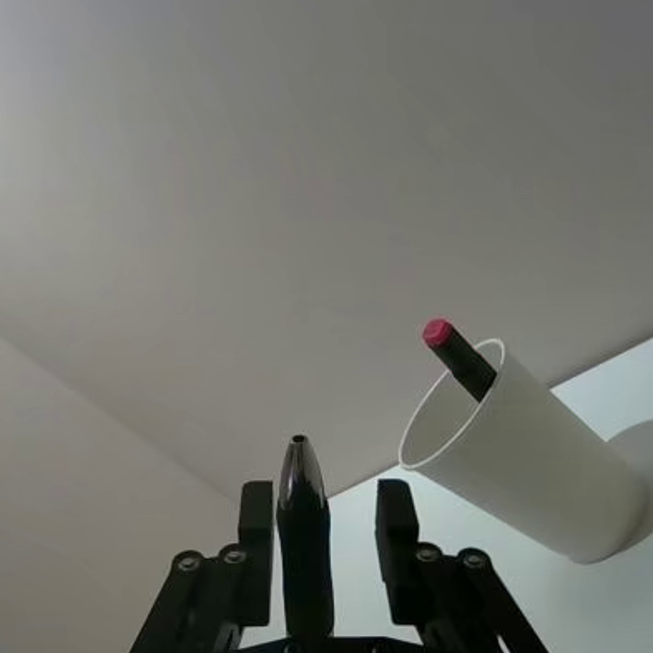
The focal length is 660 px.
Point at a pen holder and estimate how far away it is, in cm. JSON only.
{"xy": [515, 454], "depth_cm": 32.2}
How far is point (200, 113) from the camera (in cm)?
49.5
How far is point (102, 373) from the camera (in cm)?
96.5
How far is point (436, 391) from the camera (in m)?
0.40
